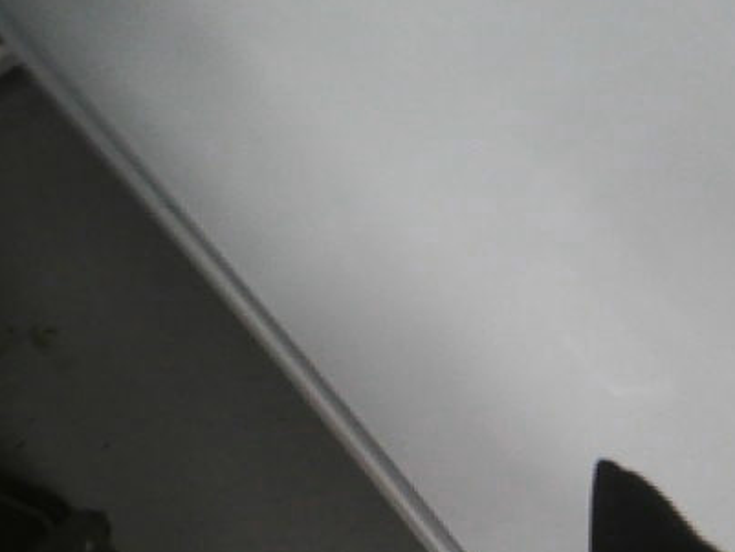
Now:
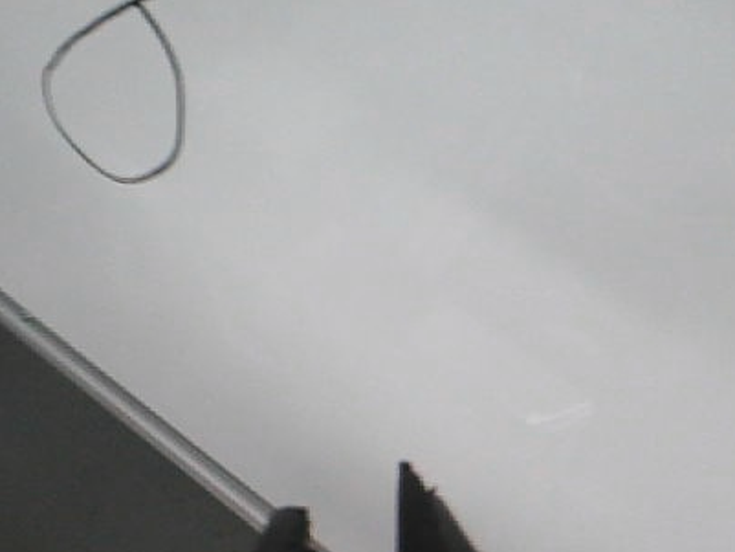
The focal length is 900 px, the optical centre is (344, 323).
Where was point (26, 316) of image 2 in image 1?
[168, 192]
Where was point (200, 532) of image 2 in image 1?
[264, 403]
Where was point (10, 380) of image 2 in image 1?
[107, 221]
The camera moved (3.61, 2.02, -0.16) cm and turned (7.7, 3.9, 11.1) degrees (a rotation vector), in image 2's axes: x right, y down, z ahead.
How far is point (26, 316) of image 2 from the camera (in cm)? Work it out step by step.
Same point in image 1: (168, 192)
Lens distortion: small
Corrected for the turn = (168, 192) rotated by (-7.7, -3.9, -11.1) degrees = (95, 354)
Disparity in x = 95 - 26 = 69 px
Pixels from centre = 95 - 344 = -249 px
Depth = (focal length · move right - pixels from centre · move ahead) / disparity = (900 · 3.61 - (-249) · (-0.16)) / 69 = (3249 - 39.84) / 69 = 3209.16 / 69 = 46.5 cm
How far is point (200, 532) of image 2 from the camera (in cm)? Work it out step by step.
Same point in image 1: (264, 403)
Lens distortion: small
Corrected for the turn = (264, 403) rotated by (-7.7, -3.9, -11.1) degrees = (229, 548)
Disparity in x = 229 - 200 = 29 px
Pixels from centre = 229 - 344 = -115 px
Depth = (focal length · move right - pixels from centre · move ahead) / disparity = (900 · 3.61 - (-115) · (-0.16)) / 29 = (3249 - 18.4) / 29 = 3230.6 / 29 = 111.4 cm
